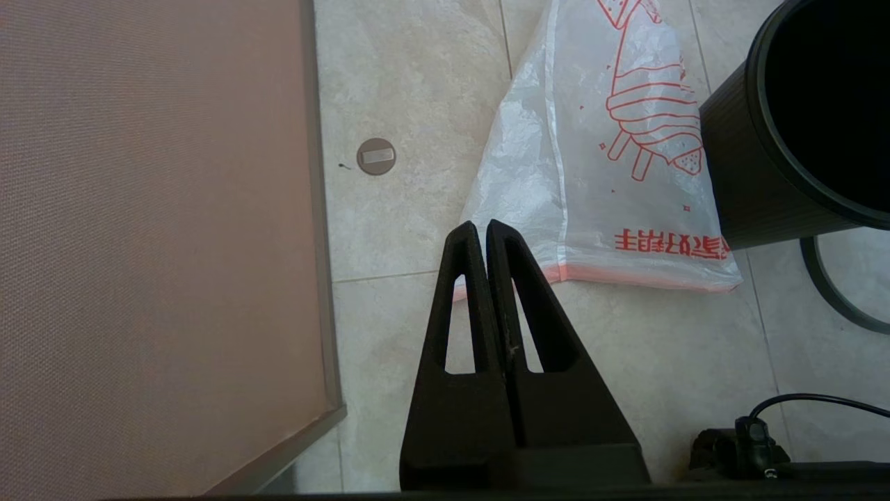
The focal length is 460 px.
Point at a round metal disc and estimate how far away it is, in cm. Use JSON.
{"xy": [375, 157], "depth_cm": 69.6}
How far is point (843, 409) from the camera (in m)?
0.621
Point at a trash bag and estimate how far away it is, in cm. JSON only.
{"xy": [594, 179], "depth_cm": 57.4}
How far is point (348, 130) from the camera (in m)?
0.705
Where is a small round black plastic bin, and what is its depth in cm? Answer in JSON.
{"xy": [795, 133], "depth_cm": 61.9}
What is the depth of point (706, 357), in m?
0.633
